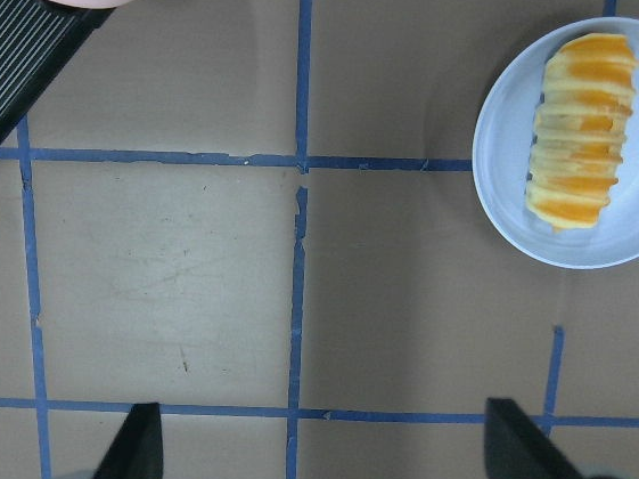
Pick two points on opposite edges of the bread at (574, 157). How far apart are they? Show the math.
Real size ≈ 15.1 cm
Edges: (559, 230), (601, 33)
Apparent size = √((601 - 559)² + (230 - 33)²) = 201 px
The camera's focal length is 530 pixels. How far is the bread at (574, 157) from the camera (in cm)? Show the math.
Distance = focal length × real size / apparent size = 530 × 15.1 / 201 = 39.8 cm
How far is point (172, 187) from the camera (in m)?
0.457
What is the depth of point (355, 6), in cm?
42.4
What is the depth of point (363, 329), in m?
0.482
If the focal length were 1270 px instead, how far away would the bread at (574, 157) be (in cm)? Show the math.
Distance = focal length × real size / apparent size = 1270 × 15.1 / 201 = 95.4 cm
